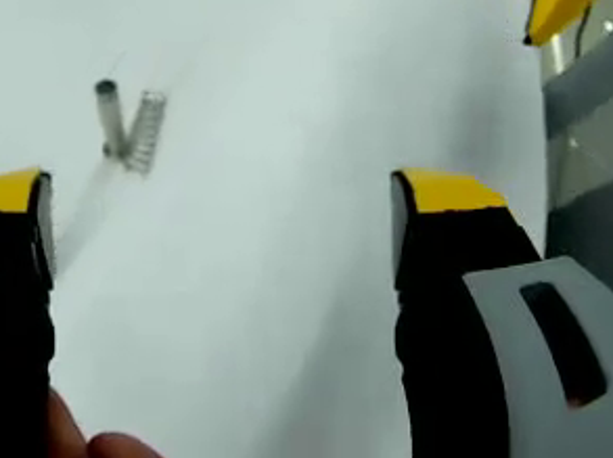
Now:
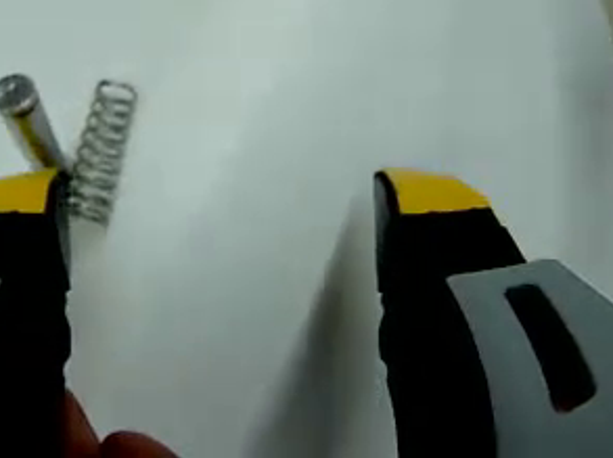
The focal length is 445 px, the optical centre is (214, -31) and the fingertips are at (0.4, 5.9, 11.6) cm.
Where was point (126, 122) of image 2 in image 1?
[159, 119]
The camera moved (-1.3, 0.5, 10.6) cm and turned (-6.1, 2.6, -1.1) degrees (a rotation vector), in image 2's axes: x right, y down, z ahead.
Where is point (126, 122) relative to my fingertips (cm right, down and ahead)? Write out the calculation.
In image 1: (159, 119)
Lens distortion: small
With the camera's turn undone = (159, 119) rotated by (6.1, -2.6, 1.1) degrees = (138, 67)
Disparity in y = 67 - 122 = -55 px
Pixels from centre = 67 - (-31) = 98 px
Depth = (focal length · move down - pixels from centre · move ahead) / disparity = (445 · 0.5 - 98 · 10.6) / (-55) = (222.5 - 1038.8) / (-55) = -816.3 / (-55) = 14.8 cm
Right of the camera ≈ -3.1 cm
Down from the camera ≈ 5.4 cm
Offset = (right, down, depth) - fingertips = (-3.1, 5.4, 14.8) - (0.4, 5.9, 11.6) = (-3.5, -0.5, 3.2) cm
If I closed now, would that point be between the fingertips? no
